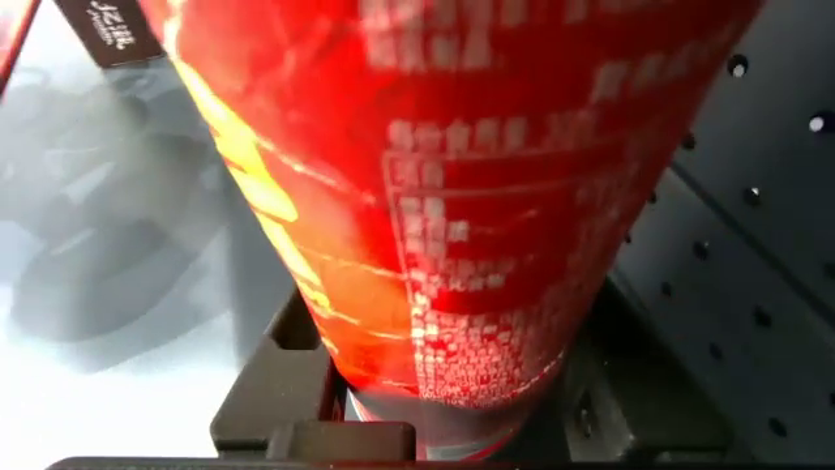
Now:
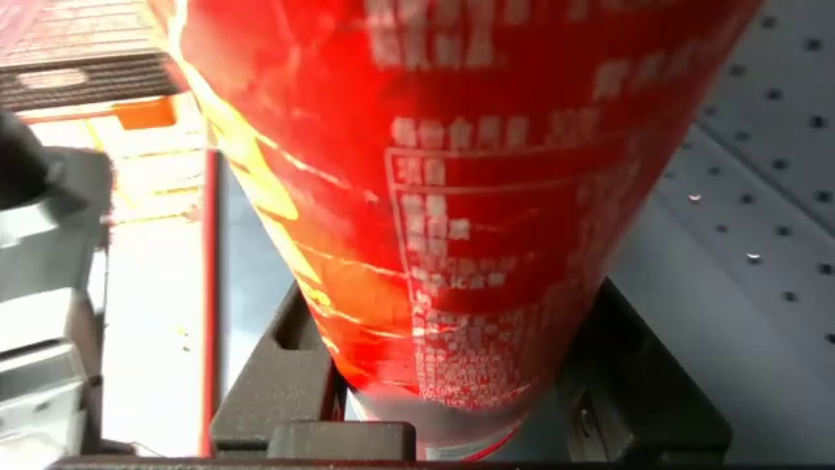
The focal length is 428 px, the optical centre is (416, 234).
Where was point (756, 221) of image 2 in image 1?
[660, 235]
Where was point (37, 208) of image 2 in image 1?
out of view
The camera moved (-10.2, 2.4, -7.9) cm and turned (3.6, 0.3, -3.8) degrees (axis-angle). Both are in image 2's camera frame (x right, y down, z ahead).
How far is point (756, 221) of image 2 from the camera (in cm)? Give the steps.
Match in image 1: (660, 235)
Lens distortion: small
With the camera's turn undone = (660, 235) rotated by (-3.6, -0.3, 3.8) degrees = (656, 278)
Shift in x = 656 - 756 = -100 px
Pixels from centre = 656 - 416 = 240 px
Depth = (focal length * move right - pixels from centre * move ahead) / shift = (428 * (-10.2) - 240 * (-7.9)) / (-100) = (-4365.6 - (-1896)) / (-100) = -2469.6 / (-100) = 24.7 cm
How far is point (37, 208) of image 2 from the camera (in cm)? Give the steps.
Match in image 1: out of view, so can't triangulate
Depth ~ 41.5 cm
